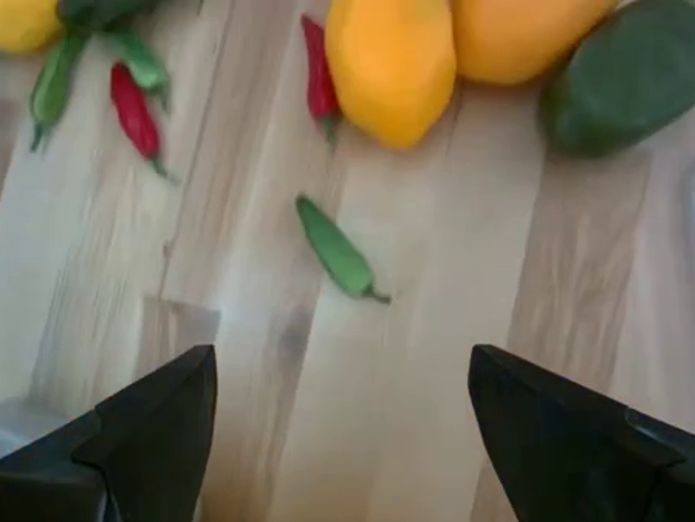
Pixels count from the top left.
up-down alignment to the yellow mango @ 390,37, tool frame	Up 8.0 cm.
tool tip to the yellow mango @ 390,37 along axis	12.2 cm.
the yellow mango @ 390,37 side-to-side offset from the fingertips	Right 2.6 cm.
